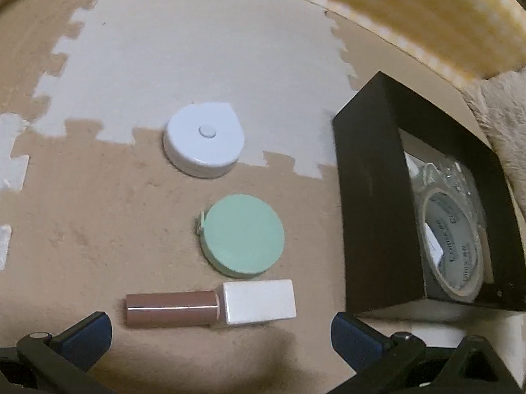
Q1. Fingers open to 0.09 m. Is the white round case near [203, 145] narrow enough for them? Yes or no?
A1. Yes.

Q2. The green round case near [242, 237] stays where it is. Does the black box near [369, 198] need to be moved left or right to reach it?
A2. left

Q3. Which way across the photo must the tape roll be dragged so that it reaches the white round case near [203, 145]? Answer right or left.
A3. left

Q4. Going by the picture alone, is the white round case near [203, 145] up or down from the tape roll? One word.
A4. up

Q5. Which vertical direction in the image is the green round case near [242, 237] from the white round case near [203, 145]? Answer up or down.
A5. down

